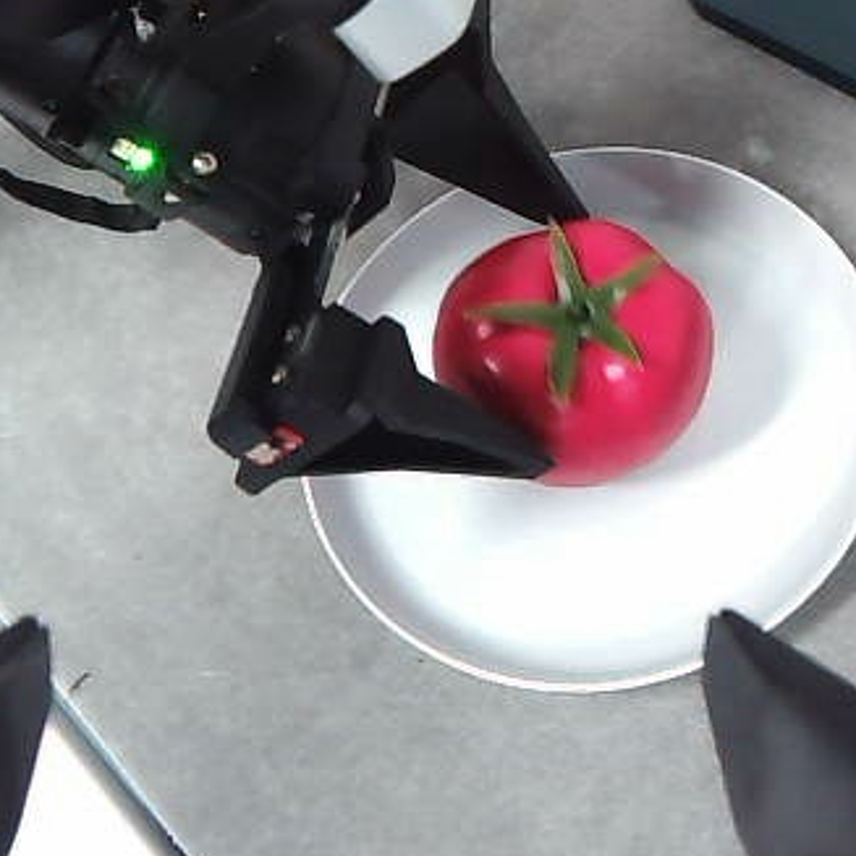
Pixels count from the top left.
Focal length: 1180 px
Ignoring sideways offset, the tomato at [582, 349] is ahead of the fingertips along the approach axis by twenty centimetres.
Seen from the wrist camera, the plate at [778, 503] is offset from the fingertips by twelve centimetres to the right.
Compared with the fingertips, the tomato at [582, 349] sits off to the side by six centimetres to the right.
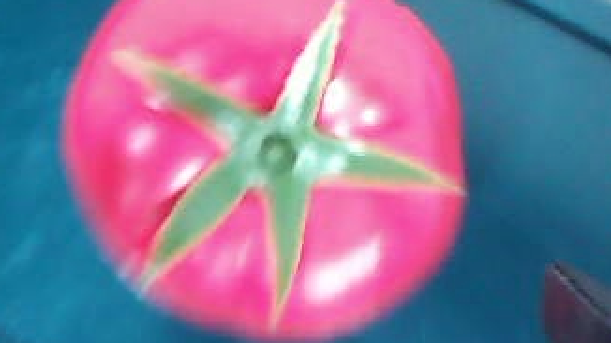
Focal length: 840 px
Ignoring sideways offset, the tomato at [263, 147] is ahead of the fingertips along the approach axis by three centimetres.
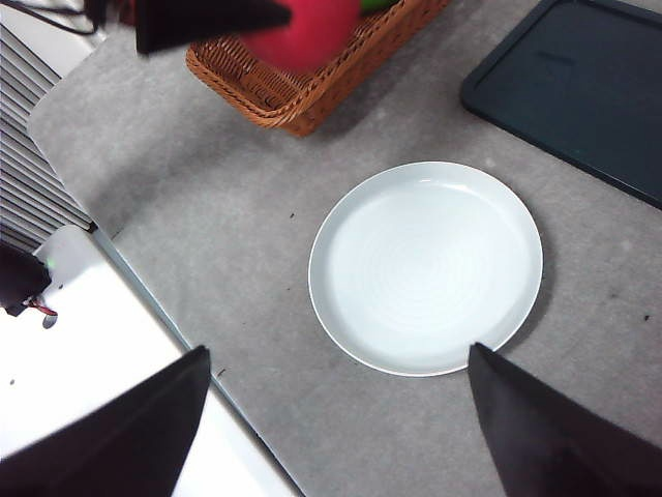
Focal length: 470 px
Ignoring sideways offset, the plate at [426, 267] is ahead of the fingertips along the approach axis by twenty-five centimetres.
